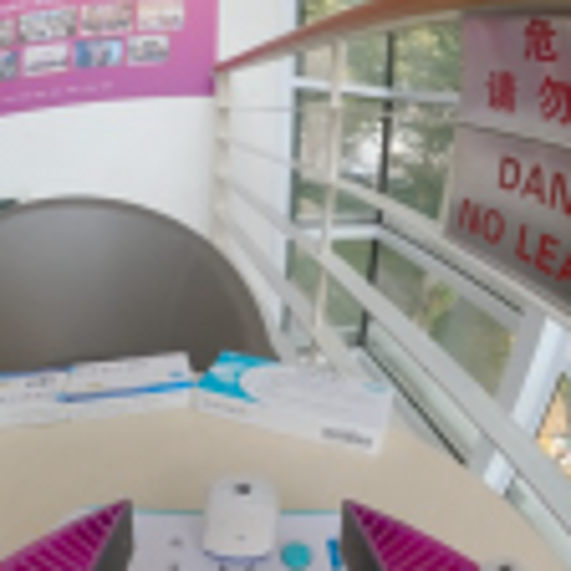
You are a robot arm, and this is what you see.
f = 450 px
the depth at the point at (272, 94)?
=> 2.05 m
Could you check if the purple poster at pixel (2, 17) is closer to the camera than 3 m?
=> yes
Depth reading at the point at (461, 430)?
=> 2.05 m
